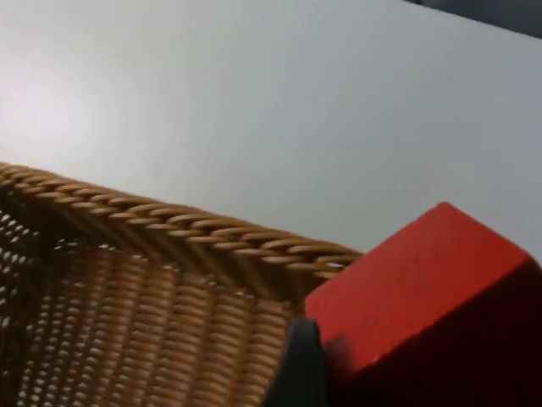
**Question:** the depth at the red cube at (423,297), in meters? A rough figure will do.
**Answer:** Close to 0.11 m.

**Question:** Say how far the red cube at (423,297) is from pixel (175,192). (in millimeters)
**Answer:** Around 349 mm, point to point.

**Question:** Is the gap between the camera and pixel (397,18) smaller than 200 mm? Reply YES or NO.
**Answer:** NO

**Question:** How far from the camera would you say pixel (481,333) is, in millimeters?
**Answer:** Pixel (481,333) sits about 98 mm away.

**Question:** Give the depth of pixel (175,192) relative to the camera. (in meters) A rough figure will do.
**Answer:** I'd say 0.43 m.

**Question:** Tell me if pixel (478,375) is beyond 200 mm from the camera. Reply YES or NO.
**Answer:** NO

